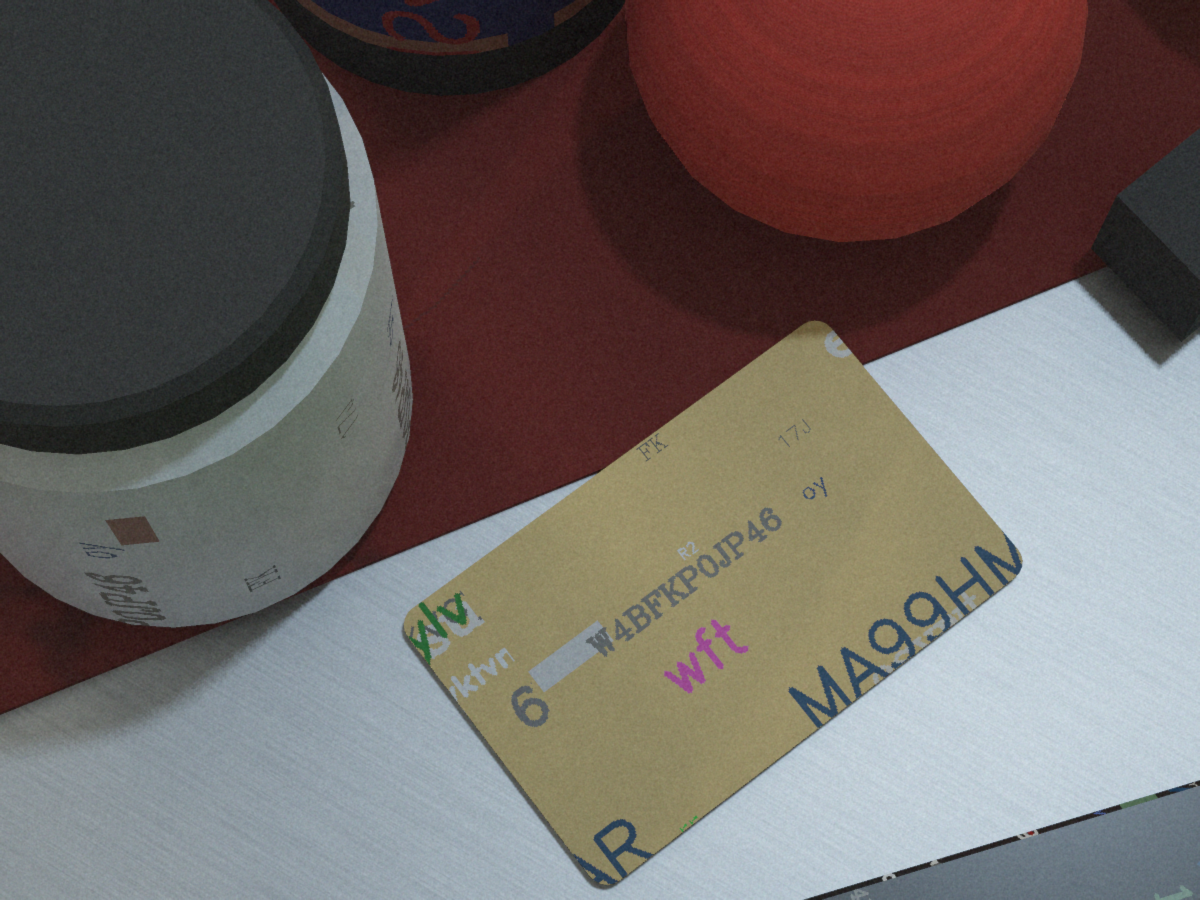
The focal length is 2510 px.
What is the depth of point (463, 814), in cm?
38.9
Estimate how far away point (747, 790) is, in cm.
39.1
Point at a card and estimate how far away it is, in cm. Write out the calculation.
Pixel: (711, 600)
Edge pixels: (499, 757), (921, 435)
Size in the image = √((921 - 499)² + (757 - 435)²) = 531 px
Real size ≈ 8.6 cm
Distance = focal length · real size / size in the image = 2510 · 8.6 / 531 = 40.7 cm
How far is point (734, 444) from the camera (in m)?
0.406
